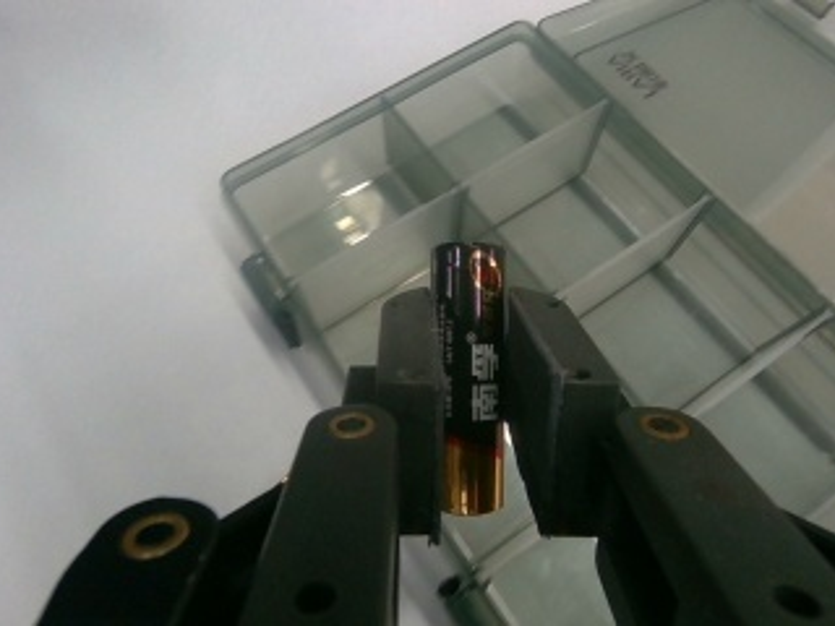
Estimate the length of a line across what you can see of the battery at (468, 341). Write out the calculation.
Actual size: about 5.1 cm
Edge pixels: (468, 243), (468, 515)
Apparent size = 515 - 243 = 272 px
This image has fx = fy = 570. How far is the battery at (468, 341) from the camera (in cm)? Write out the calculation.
Distance from the camera = focal length * actual size / apparent size = 570 * 5.1 / 272 = 10.7 cm
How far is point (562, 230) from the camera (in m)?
0.222
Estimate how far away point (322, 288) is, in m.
0.183
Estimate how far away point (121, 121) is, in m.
0.253
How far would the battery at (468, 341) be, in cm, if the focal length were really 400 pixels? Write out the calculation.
Distance from the camera = focal length * actual size / apparent size = 400 * 5.1 / 272 = 7.5 cm
